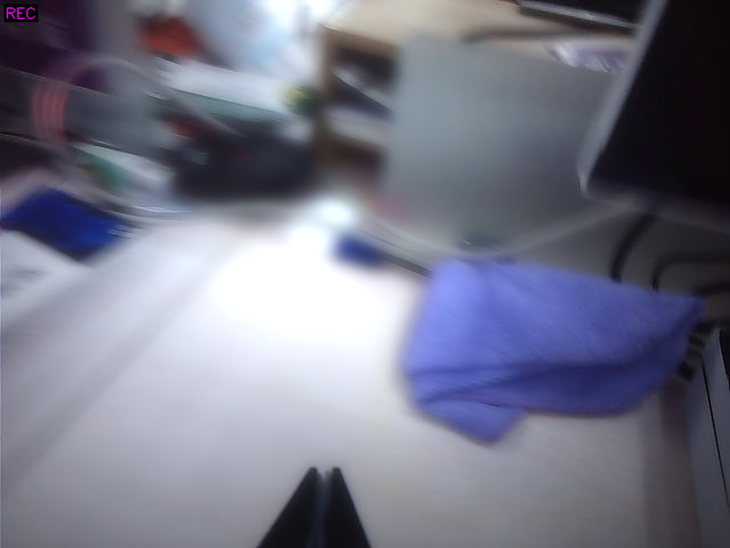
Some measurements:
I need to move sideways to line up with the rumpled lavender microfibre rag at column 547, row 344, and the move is eleven centimetres to the right.
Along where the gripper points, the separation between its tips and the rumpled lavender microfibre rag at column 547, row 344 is seventeen centimetres.
